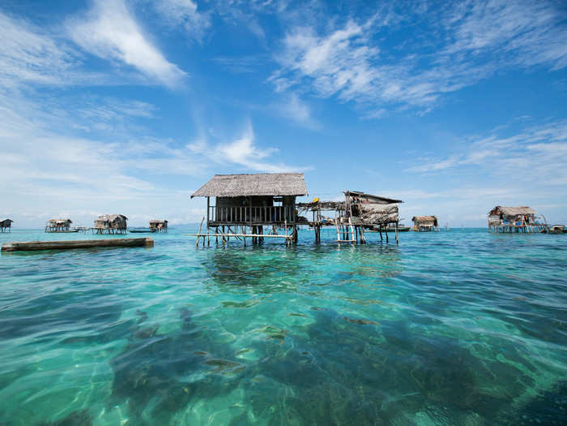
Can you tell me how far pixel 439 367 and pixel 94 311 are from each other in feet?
18.4

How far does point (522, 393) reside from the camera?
7.84 feet

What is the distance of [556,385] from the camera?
251cm

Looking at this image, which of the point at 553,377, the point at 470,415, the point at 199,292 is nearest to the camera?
the point at 470,415

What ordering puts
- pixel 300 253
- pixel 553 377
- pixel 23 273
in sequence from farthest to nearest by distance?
1. pixel 300 253
2. pixel 23 273
3. pixel 553 377

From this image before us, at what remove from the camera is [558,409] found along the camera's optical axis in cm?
216

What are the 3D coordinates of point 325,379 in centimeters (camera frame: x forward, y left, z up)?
(258, -44, -173)

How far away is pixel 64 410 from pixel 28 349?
5.70 feet

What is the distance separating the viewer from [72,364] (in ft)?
9.49

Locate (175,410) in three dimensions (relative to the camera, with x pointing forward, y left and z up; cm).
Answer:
(219, 96, -174)

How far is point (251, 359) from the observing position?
117 inches

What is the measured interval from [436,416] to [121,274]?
8970 millimetres

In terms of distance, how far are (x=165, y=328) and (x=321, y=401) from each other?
271 cm

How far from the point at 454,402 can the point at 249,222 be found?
54.8 ft

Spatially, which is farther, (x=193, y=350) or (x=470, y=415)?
(x=193, y=350)

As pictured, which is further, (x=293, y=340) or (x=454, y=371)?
(x=293, y=340)

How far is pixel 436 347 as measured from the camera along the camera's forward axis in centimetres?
321

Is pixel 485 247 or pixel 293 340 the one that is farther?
pixel 485 247

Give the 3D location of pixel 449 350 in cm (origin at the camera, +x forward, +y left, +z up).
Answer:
(316, -212, -175)

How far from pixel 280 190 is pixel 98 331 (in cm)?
1424

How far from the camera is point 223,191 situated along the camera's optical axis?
18.5 metres

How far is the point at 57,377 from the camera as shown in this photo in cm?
266

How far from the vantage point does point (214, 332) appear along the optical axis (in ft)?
12.3
